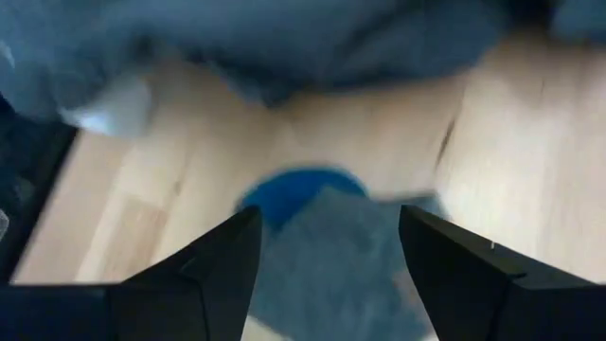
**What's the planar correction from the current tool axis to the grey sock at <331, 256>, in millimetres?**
Right by 3 millimetres and down by 32 millimetres.

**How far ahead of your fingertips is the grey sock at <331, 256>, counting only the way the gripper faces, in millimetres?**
Approx. 23 millimetres.

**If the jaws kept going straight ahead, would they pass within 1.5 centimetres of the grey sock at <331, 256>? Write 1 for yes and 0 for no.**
0

